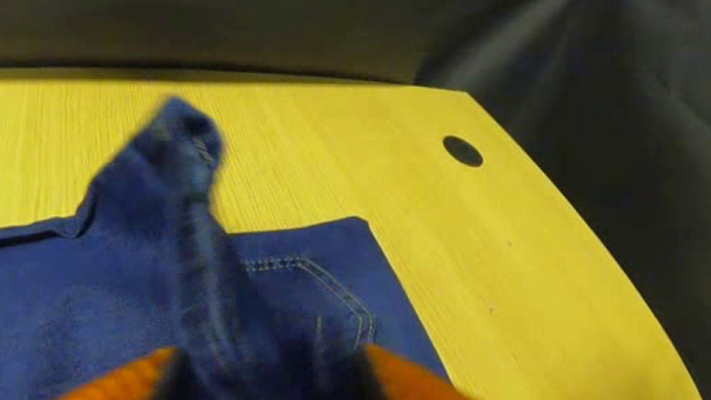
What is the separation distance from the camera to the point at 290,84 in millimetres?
453

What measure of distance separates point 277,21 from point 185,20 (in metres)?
0.093

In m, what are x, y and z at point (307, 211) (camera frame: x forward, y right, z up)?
(0.326, -0.035, -0.010)

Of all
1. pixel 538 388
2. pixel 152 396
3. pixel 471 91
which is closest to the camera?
pixel 152 396

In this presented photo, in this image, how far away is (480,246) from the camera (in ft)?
1.239

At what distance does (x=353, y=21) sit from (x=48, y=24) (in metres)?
0.304

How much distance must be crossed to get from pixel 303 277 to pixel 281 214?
0.071 meters

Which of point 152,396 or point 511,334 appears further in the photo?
point 511,334

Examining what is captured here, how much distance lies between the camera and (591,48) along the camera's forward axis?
689 mm

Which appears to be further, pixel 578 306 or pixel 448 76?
pixel 448 76

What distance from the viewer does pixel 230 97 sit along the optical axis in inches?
15.63

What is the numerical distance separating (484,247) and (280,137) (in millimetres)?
212

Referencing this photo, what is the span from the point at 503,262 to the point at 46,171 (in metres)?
0.377

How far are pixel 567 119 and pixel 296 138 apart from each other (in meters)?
0.604

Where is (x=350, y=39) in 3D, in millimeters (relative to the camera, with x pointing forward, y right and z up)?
(457, 0, 200)

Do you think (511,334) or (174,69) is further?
(174,69)

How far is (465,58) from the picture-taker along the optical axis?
0.577 metres

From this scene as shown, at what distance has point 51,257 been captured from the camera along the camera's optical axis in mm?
204

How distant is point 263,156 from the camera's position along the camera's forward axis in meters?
0.355

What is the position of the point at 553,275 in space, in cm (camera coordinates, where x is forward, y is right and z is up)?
(39.2, 19.3, -8.2)

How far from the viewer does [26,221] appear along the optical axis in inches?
8.68

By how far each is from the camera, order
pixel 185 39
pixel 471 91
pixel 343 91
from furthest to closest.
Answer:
1. pixel 471 91
2. pixel 343 91
3. pixel 185 39

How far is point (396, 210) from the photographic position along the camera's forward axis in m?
0.367
